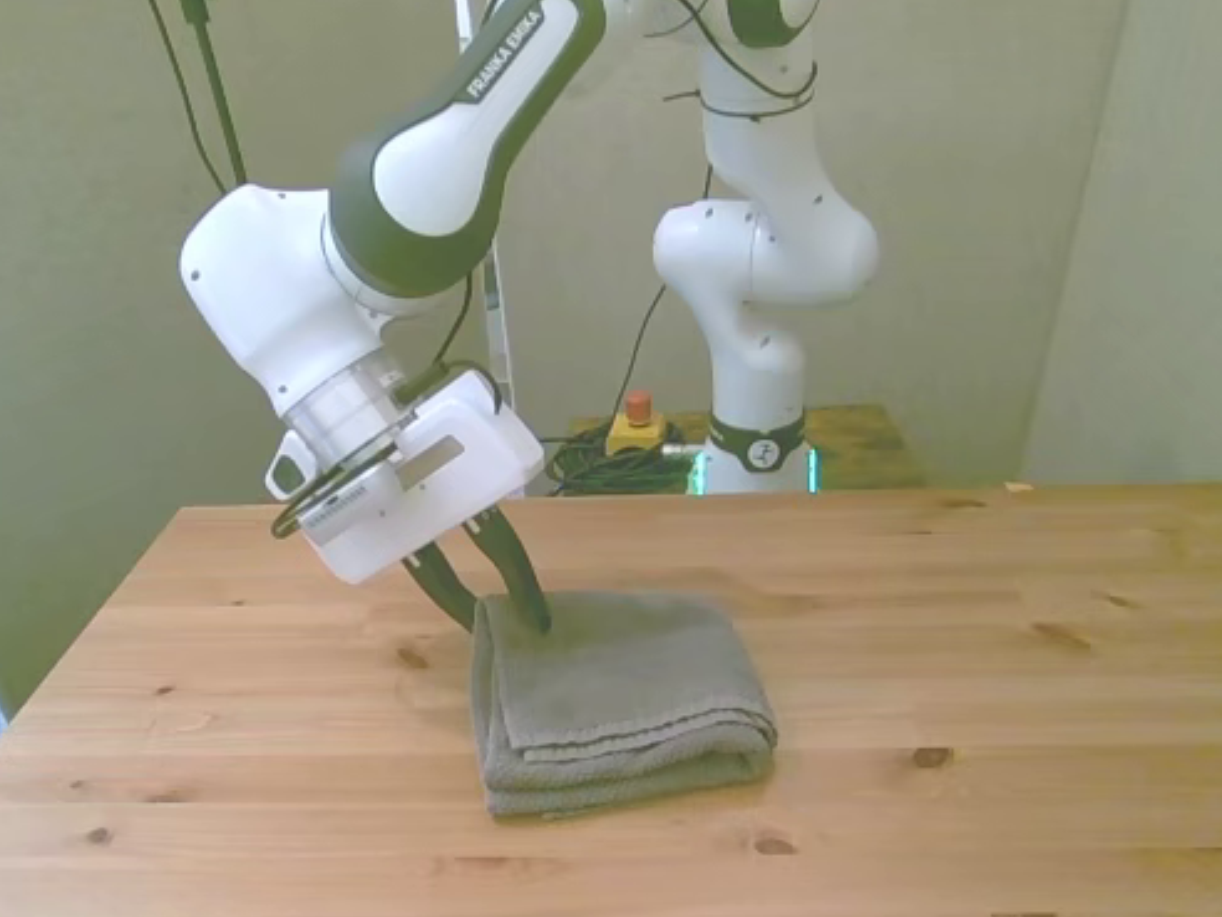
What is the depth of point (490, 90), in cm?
59.3
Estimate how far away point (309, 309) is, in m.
0.62
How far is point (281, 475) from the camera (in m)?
0.68
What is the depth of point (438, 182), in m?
0.56
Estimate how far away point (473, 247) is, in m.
0.59
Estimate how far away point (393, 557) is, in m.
0.71
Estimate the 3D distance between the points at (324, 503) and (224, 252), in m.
0.18
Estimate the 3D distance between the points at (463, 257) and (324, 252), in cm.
11.6
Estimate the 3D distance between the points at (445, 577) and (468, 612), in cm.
3.1
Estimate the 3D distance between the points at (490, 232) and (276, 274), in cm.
13.9
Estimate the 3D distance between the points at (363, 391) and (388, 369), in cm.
2.8
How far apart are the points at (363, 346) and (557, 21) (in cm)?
24.3
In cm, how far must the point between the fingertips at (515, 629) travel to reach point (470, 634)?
3.4
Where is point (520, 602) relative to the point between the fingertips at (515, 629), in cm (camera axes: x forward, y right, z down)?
-3.0, 0.7, -2.1
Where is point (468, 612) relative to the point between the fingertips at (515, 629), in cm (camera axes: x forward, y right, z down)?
0.4, -3.6, -1.3
